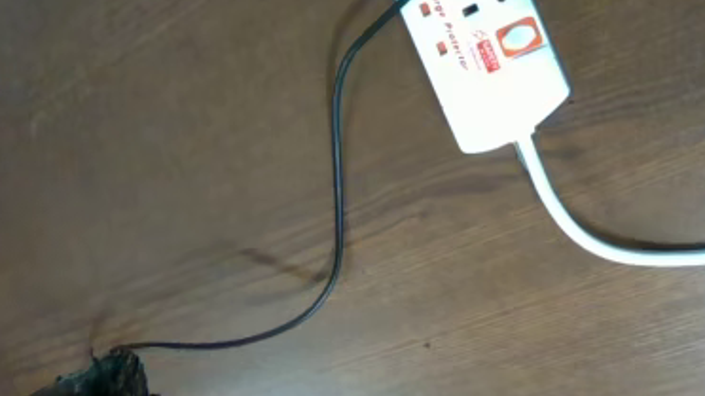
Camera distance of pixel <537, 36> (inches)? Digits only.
11.9
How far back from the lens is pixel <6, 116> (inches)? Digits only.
19.3
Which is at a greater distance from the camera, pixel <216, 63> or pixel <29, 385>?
pixel <29, 385>
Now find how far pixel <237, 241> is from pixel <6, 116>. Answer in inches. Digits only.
8.1
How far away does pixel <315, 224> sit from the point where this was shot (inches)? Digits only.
16.0
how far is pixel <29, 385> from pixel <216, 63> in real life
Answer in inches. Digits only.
12.6
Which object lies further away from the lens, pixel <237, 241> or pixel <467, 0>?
pixel <237, 241>
